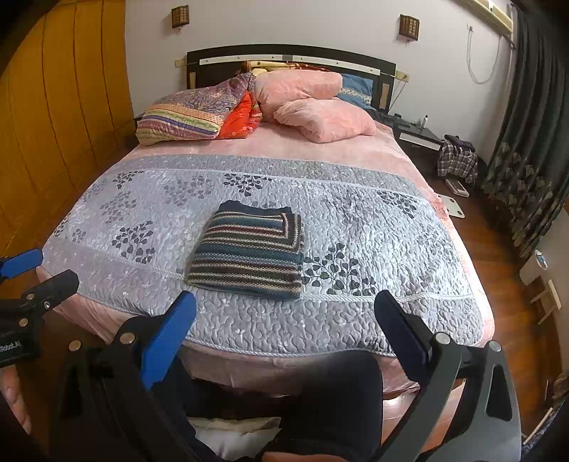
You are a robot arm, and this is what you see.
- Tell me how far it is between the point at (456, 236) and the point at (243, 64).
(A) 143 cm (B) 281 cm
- A
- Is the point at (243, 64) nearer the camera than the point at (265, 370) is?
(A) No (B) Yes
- A
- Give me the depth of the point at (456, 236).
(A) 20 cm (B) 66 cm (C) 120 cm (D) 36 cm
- B
